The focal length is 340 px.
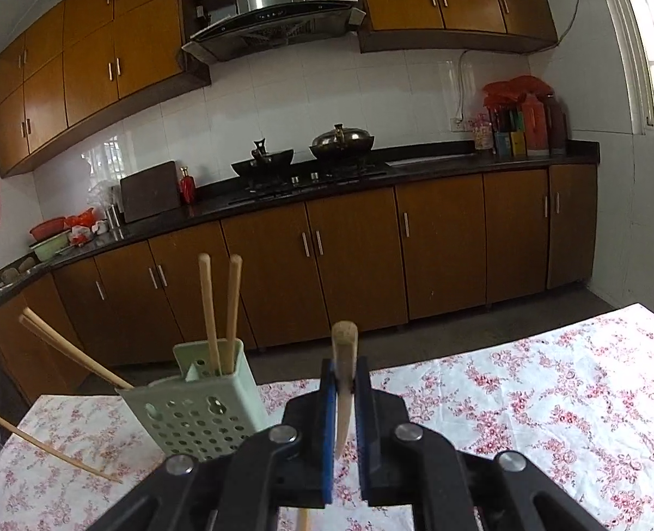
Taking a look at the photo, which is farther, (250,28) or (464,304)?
(464,304)

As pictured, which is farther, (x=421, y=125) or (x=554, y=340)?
(x=421, y=125)

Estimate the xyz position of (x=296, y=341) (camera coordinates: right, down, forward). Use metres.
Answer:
(-0.150, 0.369, 1.594)

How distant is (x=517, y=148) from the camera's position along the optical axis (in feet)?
5.174

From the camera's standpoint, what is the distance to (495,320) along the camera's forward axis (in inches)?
59.03

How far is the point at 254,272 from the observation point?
4.778 feet

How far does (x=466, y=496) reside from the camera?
52 mm

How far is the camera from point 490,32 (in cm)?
126.3

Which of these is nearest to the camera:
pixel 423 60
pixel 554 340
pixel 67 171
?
pixel 554 340

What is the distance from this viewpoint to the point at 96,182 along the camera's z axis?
182.4 centimetres

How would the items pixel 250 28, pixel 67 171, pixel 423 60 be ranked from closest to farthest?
pixel 250 28 → pixel 423 60 → pixel 67 171

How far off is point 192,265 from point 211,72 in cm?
115.0

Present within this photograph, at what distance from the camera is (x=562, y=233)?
4.588 feet

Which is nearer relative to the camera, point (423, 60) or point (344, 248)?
point (344, 248)

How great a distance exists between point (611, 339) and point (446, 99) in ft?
5.737

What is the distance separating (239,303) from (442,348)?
94.6 centimetres

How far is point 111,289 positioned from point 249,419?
1.571m

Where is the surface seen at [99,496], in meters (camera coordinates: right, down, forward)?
(-0.289, 0.276, 0.265)

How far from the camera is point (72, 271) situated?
56.10 inches

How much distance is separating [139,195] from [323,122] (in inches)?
46.52

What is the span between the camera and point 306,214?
4.502 feet

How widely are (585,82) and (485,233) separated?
1074 mm

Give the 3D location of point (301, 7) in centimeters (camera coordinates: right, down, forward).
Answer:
(-13.1, -115.4, 116.6)
